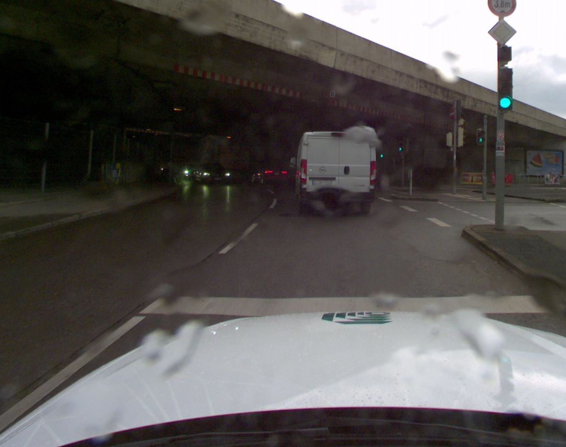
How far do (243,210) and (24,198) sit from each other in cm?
581

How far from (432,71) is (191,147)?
37.4 metres

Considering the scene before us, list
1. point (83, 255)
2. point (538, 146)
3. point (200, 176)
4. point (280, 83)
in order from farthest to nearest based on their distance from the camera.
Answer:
1. point (538, 146)
2. point (200, 176)
3. point (280, 83)
4. point (83, 255)

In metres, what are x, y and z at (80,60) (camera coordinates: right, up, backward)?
(-6.68, 5.41, -14.57)

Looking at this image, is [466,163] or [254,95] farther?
[466,163]

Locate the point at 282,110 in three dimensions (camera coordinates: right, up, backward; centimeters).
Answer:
(4, 636, -2364)

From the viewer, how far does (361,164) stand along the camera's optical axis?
1047cm

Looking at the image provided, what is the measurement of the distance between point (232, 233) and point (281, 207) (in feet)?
14.4

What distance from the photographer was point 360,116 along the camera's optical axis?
23.7 metres

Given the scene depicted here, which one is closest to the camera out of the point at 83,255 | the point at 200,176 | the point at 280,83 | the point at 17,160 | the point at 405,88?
the point at 83,255

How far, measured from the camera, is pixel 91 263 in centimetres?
665

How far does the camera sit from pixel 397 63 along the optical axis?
61.6ft

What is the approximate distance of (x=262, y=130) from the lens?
119 ft

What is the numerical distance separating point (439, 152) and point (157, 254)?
39.8 m

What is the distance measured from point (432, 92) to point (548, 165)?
25836 mm

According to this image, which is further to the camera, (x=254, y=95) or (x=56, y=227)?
(x=254, y=95)

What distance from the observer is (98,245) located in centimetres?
786

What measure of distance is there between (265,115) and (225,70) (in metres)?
10.4

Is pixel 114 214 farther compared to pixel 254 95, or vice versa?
pixel 254 95

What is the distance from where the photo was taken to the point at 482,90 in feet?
80.4

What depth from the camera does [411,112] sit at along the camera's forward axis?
24243 millimetres

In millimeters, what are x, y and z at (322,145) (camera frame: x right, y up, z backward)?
(1039, 1954, -10472)

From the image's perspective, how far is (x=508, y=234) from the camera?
7226 millimetres
